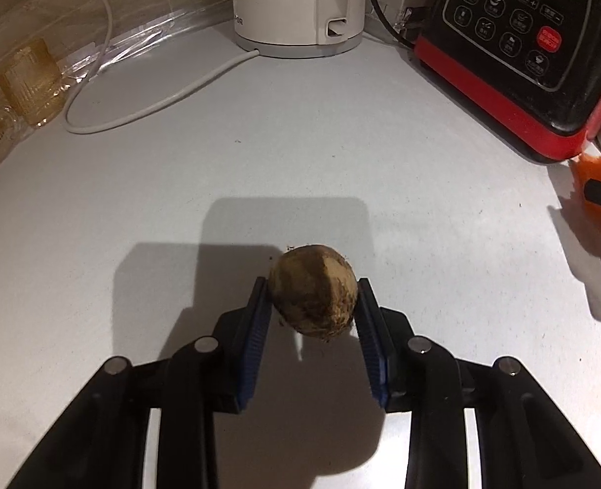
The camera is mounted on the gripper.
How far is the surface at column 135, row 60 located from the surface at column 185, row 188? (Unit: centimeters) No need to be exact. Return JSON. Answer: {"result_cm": 24}
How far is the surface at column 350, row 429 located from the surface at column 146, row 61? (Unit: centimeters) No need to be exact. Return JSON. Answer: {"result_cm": 39}
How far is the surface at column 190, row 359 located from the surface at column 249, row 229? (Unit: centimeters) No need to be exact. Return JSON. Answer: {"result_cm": 11}
